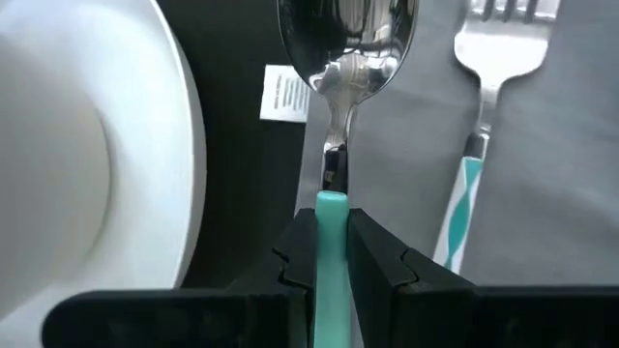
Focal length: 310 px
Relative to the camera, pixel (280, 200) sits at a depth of 5.6 inches.
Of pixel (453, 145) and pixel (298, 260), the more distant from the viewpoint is pixel (453, 145).
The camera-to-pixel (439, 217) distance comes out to 4.5 inches.
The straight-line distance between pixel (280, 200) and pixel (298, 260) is 2.9 inches.
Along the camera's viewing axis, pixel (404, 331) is 2.4 inches out.
